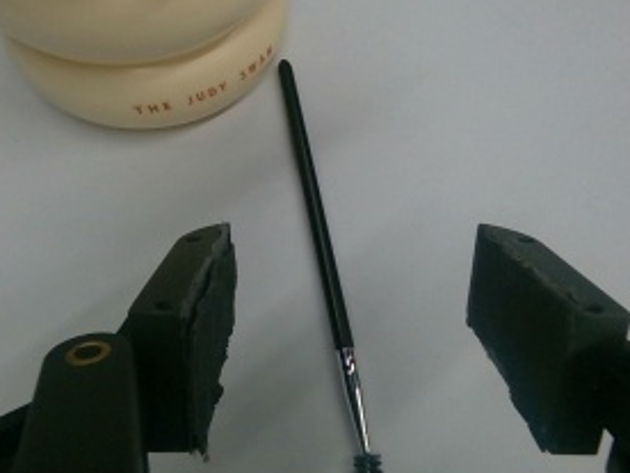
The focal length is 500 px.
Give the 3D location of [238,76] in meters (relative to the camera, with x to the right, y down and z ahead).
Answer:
(-0.026, -0.054, 0.167)

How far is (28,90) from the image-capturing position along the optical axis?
0.19 meters

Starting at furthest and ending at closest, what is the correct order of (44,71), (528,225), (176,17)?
(528,225) > (44,71) > (176,17)

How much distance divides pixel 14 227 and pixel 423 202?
141mm

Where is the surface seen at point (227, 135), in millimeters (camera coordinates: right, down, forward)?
(-33, -37, 184)

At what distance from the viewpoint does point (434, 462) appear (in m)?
0.15

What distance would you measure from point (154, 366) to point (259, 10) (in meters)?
0.13

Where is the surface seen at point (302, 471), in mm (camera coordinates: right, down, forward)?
(-4, 68, 143)

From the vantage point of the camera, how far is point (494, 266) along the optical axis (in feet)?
0.29

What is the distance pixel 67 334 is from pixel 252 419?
6.3 centimetres

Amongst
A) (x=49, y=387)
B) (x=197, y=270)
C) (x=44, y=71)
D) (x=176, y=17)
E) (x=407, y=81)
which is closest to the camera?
(x=49, y=387)

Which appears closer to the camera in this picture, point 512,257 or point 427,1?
point 512,257

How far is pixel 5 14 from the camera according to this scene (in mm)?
132

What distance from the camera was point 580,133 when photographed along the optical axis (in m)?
0.19

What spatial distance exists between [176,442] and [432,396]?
100mm

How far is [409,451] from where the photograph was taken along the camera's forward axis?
0.481 ft

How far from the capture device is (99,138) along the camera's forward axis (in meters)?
0.18

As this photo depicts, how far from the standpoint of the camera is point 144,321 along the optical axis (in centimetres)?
7.0

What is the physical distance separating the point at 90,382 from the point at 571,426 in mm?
68

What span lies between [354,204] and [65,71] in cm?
10.3

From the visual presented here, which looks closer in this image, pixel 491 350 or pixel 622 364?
pixel 622 364

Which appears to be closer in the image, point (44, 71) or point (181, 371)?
point (181, 371)

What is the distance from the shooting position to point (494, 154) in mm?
188
